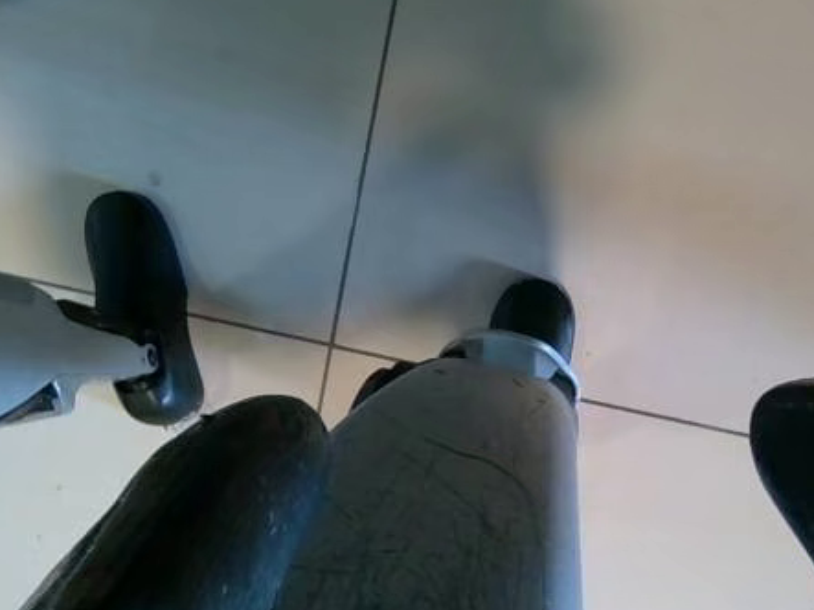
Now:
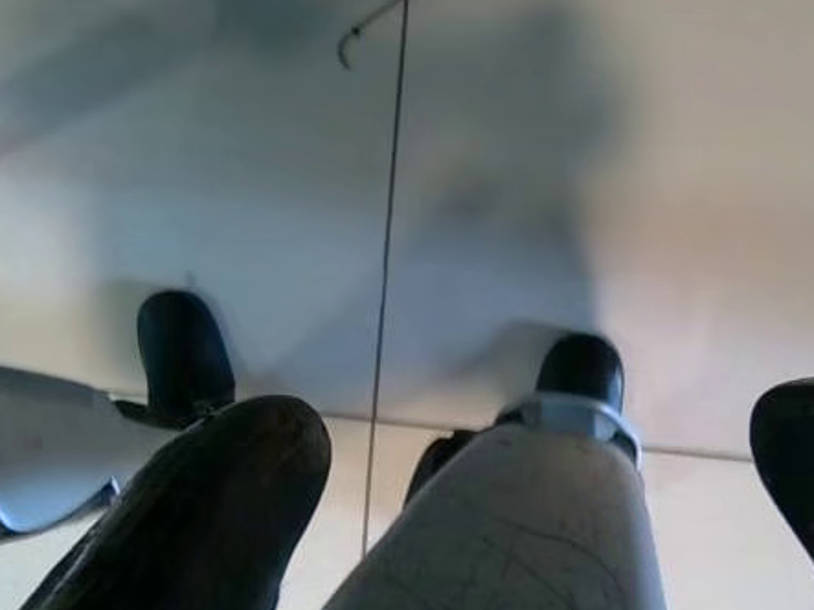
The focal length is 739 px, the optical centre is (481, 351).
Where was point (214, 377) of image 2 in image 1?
[165, 286]
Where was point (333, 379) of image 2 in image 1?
[288, 299]
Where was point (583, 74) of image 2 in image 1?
[574, 22]
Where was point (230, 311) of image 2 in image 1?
[189, 218]
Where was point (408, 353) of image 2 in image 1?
[367, 282]
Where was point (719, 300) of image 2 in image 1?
[677, 265]
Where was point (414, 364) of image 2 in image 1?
[372, 293]
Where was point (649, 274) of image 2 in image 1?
[613, 231]
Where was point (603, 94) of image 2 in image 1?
[591, 45]
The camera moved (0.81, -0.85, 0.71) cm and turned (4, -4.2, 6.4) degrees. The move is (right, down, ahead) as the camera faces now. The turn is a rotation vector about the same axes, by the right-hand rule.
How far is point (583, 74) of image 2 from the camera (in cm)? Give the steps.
Same point in image 1: (574, 22)
Lens distortion: small
Without the rotation = (574, 22) rotated by (-4, 4.2, -6.4) degrees = (592, 68)
Shift in x = 592 − 583 = 9 px, too small to triangulate
Estimated depth ≈ 56.9 cm
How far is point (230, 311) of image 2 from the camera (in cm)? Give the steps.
Same point in image 1: (189, 218)
Lens distortion: small
Without the rotation = (189, 218) rotated by (-4, 4.2, -6.4) degrees = (242, 302)
Shift in x = 242 − 230 = 12 px
Pixels from centre = 242 − 481 = -239 px
Depth = (focal length × move right − pixels from centre × move ahead) ÷ shift = (739 × 0.81 − (-239) × 0.71) ÷ 12 = (598.59 − (-169.69)) ÷ 12 = 768.28 ÷ 12 = 64.0 cm
